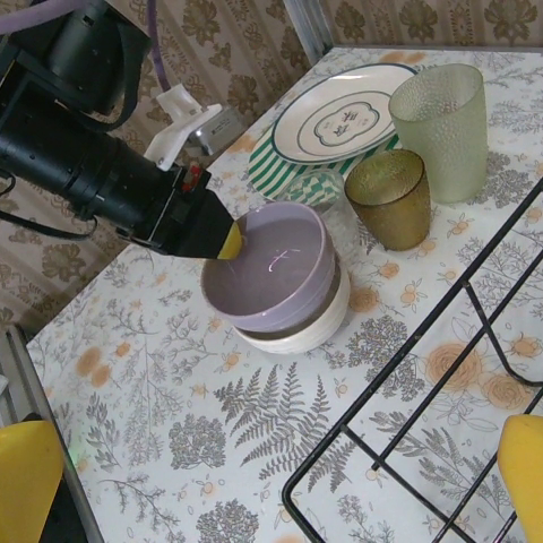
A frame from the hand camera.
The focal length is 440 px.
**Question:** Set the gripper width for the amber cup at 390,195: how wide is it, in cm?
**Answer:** 6.7 centimetres

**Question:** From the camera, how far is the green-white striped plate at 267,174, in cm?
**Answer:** 58.5 centimetres

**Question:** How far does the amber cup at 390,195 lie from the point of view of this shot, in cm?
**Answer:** 39.1 centimetres

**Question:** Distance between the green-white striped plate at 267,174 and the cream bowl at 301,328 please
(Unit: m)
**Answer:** 0.292 metres

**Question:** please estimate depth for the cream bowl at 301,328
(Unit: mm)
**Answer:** 352 millimetres

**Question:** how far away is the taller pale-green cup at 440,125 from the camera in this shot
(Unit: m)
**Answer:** 0.360 metres

